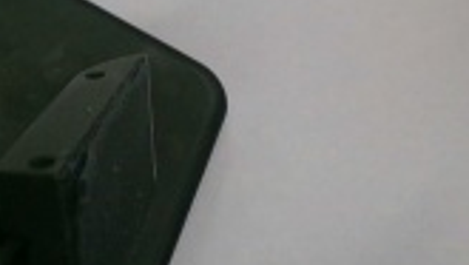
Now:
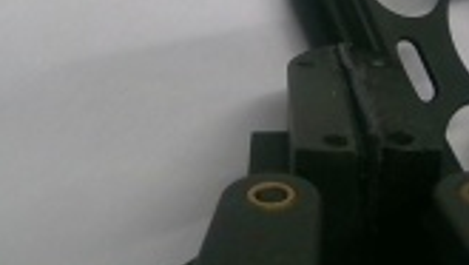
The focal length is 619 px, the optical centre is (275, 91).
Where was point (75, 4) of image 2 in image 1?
out of view
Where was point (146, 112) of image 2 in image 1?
out of view
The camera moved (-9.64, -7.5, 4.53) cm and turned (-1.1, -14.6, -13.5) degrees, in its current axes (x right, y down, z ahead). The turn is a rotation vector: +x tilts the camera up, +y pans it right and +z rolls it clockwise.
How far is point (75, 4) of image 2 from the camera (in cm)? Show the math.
Same point in image 1: out of view, so can't triangulate
Depth by eye ≈ 10.5 cm
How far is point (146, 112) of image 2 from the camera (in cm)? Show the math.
Same point in image 1: out of view, so can't triangulate
Depth by eye ≈ 10.4 cm
